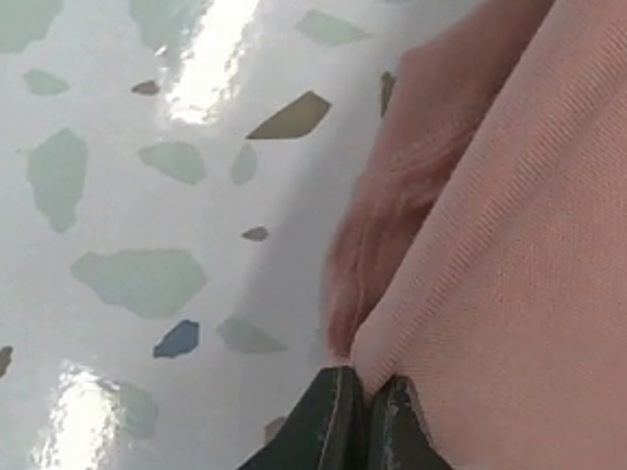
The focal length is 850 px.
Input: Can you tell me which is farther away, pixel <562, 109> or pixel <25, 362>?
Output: pixel <25, 362>
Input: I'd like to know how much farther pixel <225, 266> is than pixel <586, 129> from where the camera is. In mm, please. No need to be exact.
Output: 30 millimetres
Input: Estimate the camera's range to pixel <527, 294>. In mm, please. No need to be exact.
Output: 166 millimetres
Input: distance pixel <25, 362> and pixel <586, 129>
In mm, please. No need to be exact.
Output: 126 millimetres
